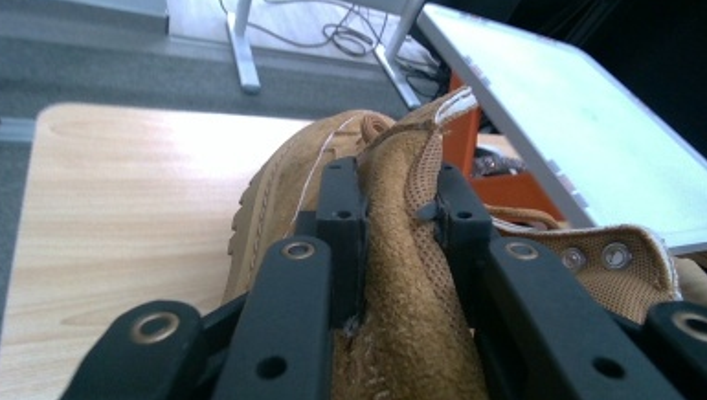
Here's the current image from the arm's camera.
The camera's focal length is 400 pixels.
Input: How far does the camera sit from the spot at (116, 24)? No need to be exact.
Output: 139 cm
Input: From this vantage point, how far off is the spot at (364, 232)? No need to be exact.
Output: 9 cm
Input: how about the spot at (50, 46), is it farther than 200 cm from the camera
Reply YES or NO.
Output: NO
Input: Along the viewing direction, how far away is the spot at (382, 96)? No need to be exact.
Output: 181 cm
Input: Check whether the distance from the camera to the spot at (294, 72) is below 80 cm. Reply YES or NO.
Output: NO
